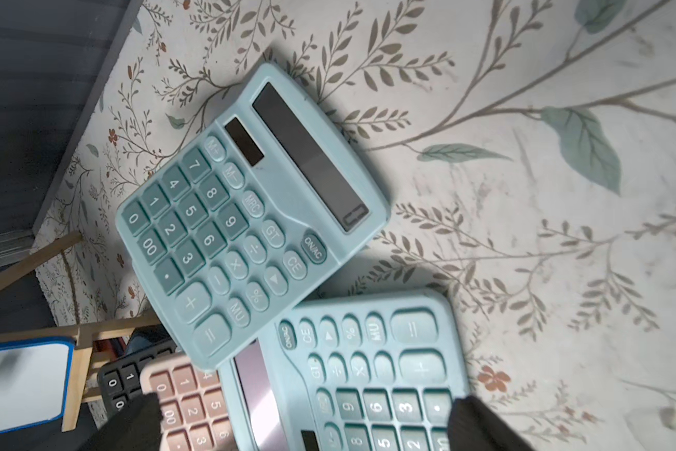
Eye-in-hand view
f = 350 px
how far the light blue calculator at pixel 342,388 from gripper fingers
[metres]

Approx. 0.132 m.

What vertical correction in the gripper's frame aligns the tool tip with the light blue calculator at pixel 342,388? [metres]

Down by 0.098 m.

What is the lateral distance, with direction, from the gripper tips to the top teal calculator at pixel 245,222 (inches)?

Left by 1.6 in.

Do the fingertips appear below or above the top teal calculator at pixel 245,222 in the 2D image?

Below.

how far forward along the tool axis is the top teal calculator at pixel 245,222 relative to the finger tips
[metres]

Approx. 0.132 m.

